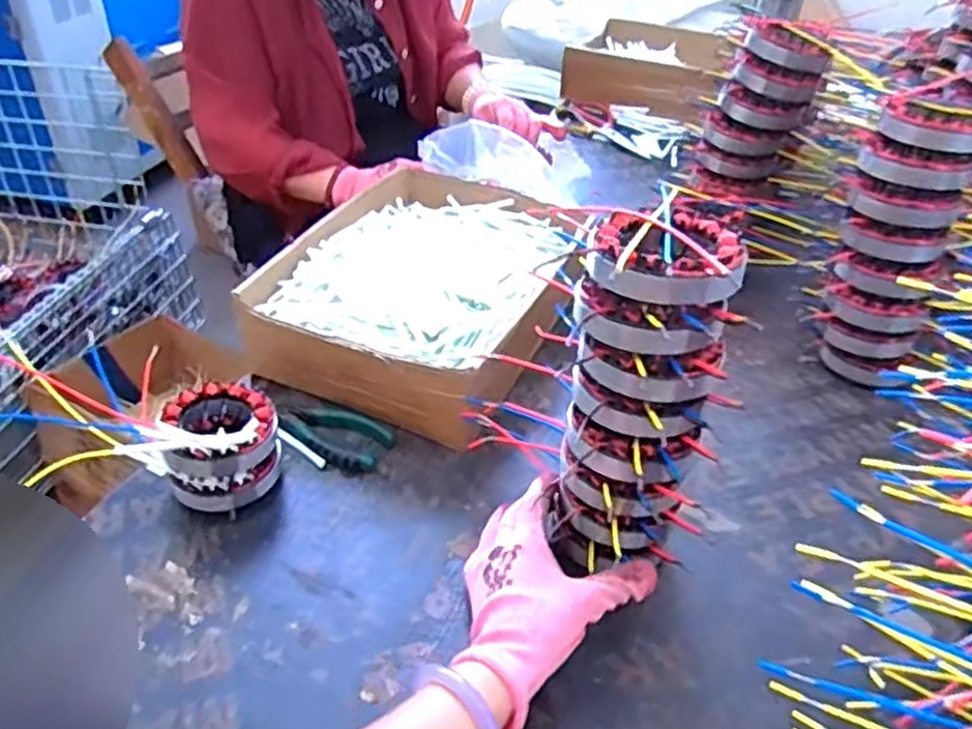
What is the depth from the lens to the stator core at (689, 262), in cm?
44.6
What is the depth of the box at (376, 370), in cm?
79.6
